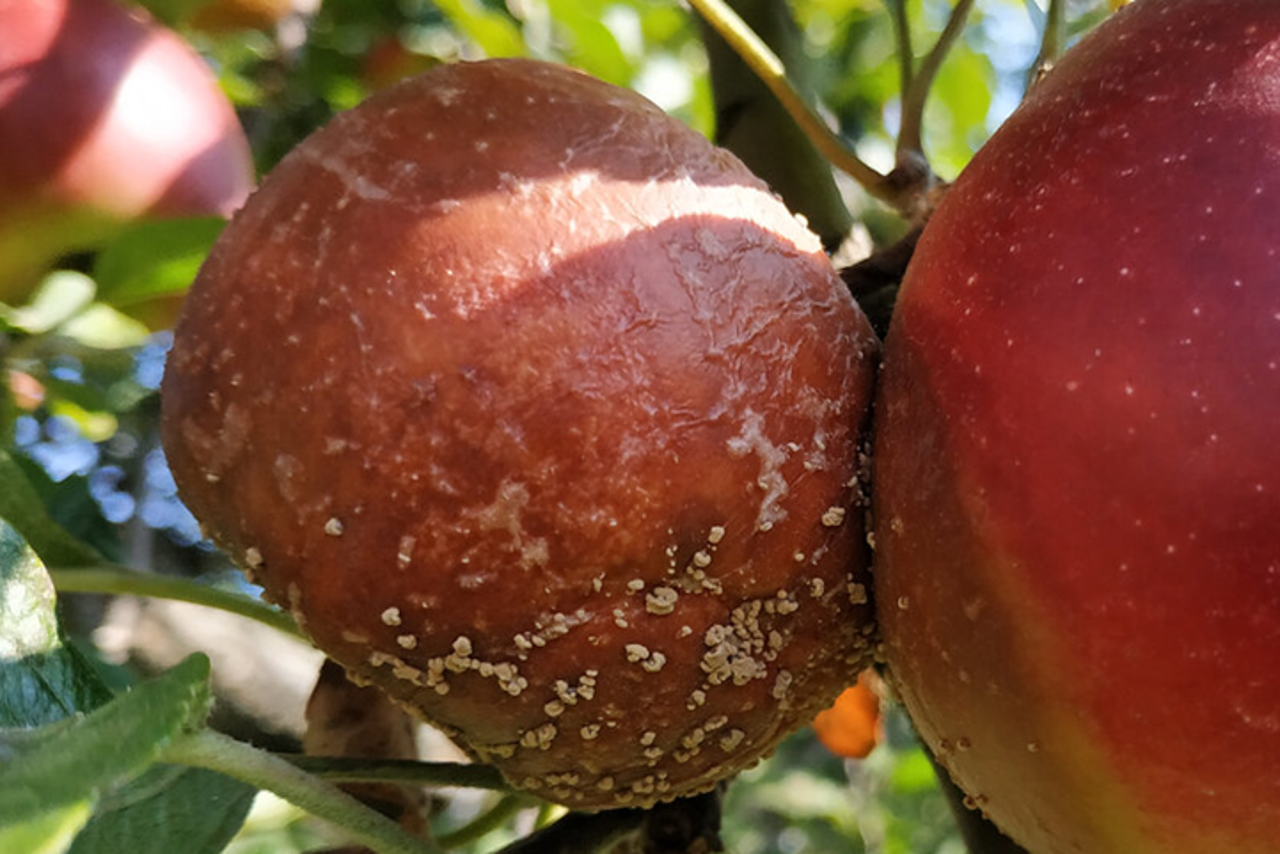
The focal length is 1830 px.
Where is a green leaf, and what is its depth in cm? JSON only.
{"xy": [125, 838], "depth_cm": 16.0}
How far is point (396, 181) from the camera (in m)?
0.15
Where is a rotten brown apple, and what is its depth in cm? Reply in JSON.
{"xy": [542, 427], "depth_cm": 14.4}
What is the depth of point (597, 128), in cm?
15.5
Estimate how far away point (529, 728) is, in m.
0.15
